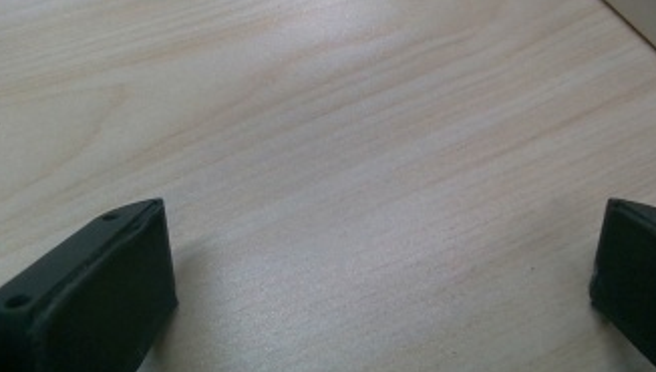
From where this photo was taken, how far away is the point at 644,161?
12.9 cm
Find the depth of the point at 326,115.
13.8 cm
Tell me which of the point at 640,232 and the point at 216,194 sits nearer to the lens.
the point at 640,232
